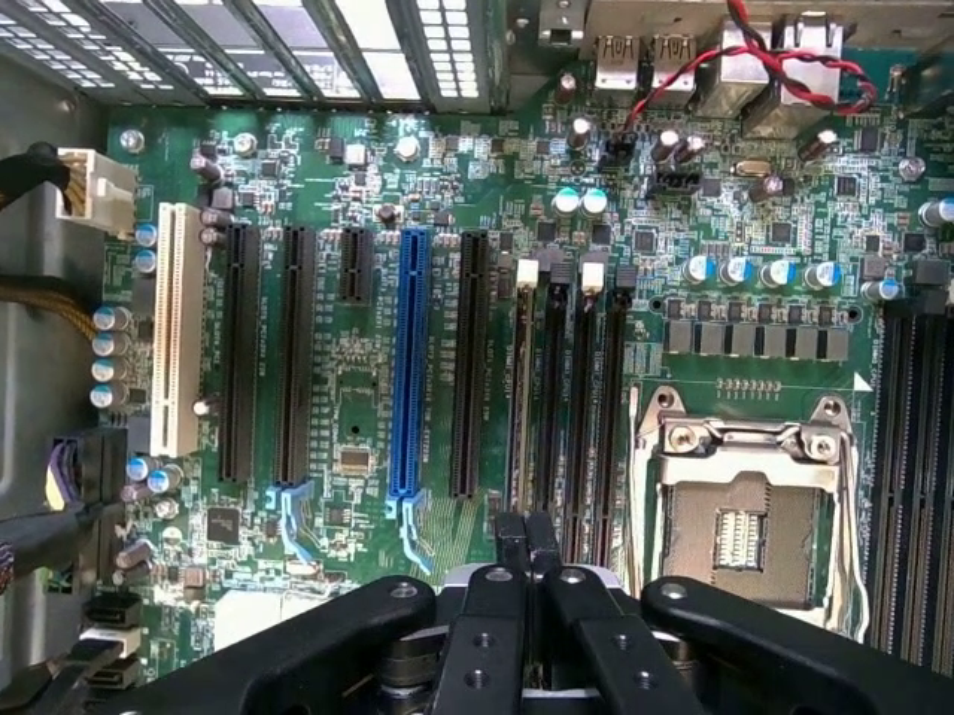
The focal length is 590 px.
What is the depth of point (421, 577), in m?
0.207
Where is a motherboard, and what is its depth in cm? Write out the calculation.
Location: (392, 331)
Edges: (98, 386), (884, 344)
Size in the image = √((884 - 98)² + (386 - 344)²) = 787 px
Actual size ≈ 27.0 cm
Distance from the camera = focal length · actual size / size in the image = 590 · 27.0 / 787 = 20.2 cm
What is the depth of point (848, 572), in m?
0.196
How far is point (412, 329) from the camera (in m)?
0.197
